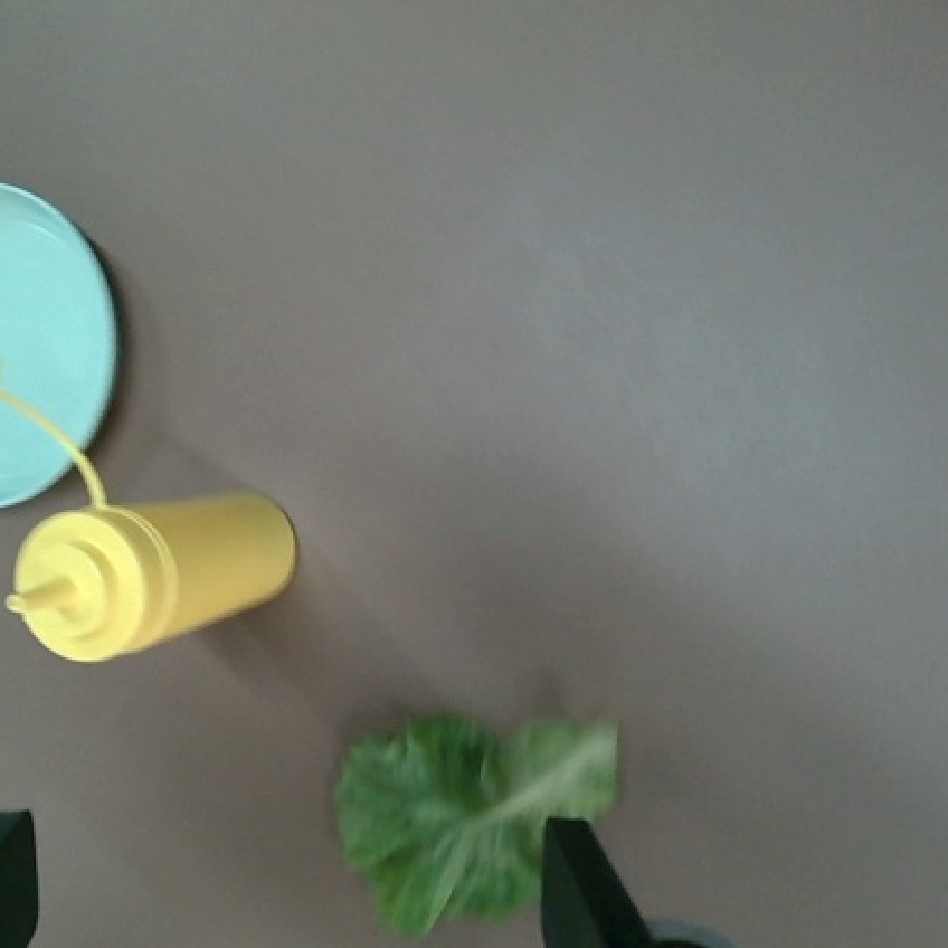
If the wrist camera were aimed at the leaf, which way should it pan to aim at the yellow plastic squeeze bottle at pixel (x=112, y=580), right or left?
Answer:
Left
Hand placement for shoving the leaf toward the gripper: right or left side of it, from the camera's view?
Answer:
Right
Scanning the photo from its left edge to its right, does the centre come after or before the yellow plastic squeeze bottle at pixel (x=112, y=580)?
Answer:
After
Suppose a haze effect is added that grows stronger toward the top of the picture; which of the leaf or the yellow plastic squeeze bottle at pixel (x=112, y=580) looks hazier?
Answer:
The yellow plastic squeeze bottle
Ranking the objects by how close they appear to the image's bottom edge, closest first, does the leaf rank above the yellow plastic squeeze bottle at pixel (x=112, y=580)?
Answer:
Yes
